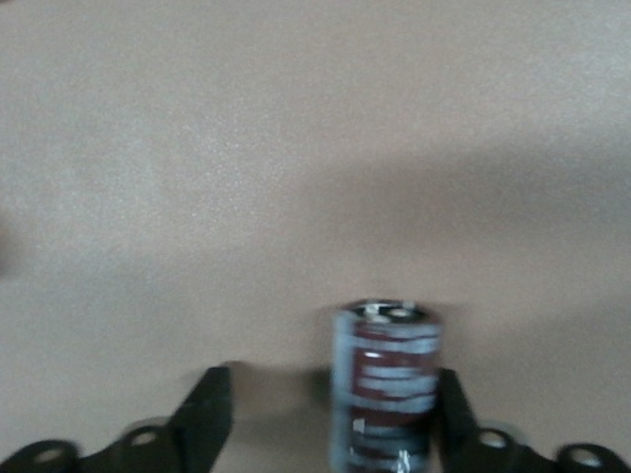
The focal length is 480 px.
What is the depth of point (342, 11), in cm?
14.3
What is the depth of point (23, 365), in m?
0.159
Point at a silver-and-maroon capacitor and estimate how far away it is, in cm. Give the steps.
Location: (387, 340)
Edges: (332, 393), (435, 398)
Apparent size = √((435 - 332)² + (398 - 393)²) = 103 px
Actual size ≈ 2.8 cm
Distance from the camera = focal length × actual size / apparent size = 480 × 2.8 / 103 = 13.0 cm
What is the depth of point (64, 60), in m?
0.148
